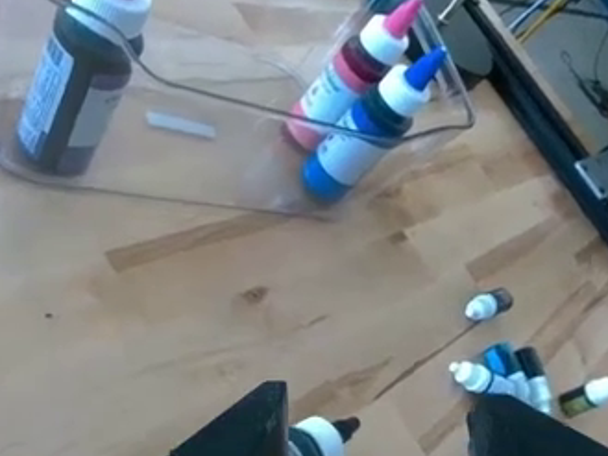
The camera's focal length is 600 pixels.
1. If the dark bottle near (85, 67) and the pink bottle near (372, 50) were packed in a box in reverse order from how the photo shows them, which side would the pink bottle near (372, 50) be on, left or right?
left
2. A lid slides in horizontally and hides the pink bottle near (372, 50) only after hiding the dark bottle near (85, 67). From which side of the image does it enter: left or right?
left
